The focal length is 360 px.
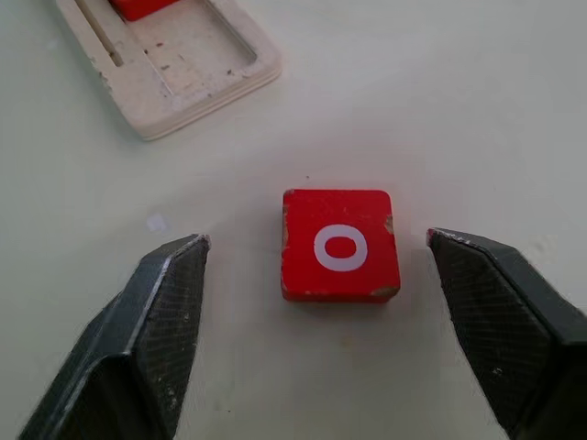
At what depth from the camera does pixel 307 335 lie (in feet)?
0.32

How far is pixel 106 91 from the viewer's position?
136 mm

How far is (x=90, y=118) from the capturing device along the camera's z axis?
13.0 cm

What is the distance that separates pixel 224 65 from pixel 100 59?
1.86 inches

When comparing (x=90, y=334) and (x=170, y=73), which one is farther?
(x=170, y=73)

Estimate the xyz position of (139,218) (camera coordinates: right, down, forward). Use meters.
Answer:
(-0.047, 0.000, 0.114)

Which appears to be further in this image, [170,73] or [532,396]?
[170,73]

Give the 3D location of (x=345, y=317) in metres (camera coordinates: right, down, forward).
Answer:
(0.016, 0.027, 0.100)

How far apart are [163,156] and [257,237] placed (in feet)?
0.15

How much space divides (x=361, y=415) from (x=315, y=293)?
0.03m

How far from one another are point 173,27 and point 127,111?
0.04 m

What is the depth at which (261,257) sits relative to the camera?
10.8 cm

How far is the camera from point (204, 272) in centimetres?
10.6

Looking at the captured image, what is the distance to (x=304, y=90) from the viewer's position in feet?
0.43

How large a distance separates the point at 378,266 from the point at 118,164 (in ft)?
0.30

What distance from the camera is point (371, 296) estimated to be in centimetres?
9.4

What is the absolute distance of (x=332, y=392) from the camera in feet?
0.30

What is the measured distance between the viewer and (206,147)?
124 millimetres

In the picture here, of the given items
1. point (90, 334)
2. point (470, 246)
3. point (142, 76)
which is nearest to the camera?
point (90, 334)

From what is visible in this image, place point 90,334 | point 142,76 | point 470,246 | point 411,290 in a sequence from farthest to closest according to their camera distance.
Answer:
point 142,76, point 411,290, point 470,246, point 90,334

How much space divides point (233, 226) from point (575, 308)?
0.276ft

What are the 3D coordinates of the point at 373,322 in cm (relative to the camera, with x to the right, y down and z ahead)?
(2.3, 2.8, 10.0)

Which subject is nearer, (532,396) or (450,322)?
(532,396)
